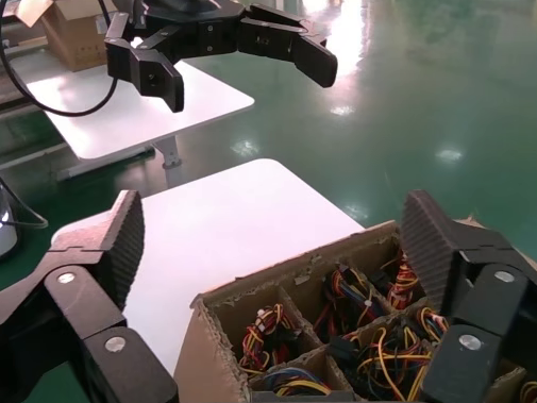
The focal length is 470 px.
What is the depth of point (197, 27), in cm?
31.6
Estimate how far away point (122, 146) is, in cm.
119.8
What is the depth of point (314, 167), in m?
2.212
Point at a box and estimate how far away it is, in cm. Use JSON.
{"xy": [70, 16], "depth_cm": 161.5}
